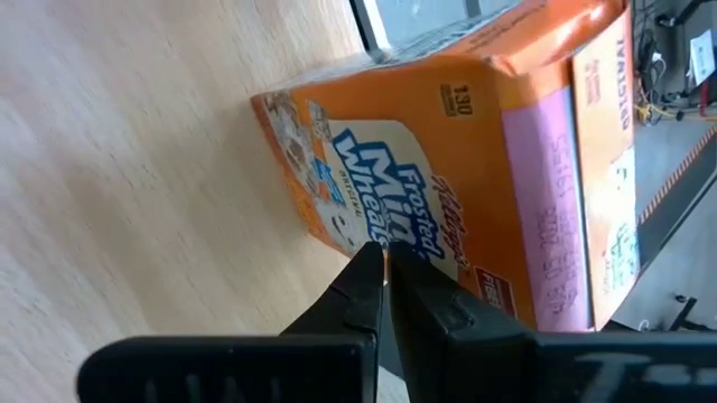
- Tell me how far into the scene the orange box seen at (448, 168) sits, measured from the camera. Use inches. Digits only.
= 3.0
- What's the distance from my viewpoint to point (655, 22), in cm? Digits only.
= 220.0
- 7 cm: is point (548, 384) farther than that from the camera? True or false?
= False
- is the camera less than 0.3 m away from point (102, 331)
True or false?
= True
